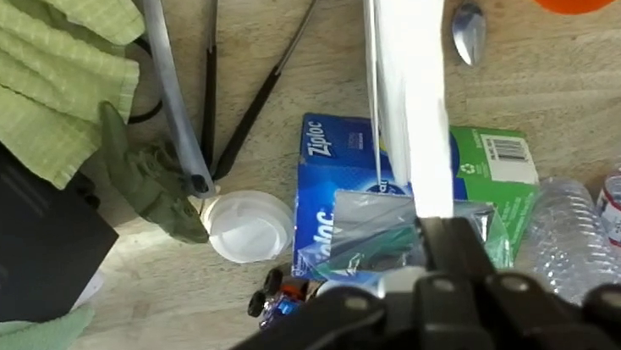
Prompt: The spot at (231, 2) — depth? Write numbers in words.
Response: Fifty centimetres.

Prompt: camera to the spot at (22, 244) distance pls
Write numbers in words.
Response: Fifty-one centimetres.

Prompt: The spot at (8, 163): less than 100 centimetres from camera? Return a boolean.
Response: True

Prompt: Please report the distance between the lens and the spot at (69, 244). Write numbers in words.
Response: Fifty-six centimetres.

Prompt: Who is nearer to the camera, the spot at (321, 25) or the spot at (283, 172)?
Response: The spot at (321, 25).

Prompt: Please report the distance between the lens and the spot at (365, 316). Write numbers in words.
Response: Twelve centimetres.

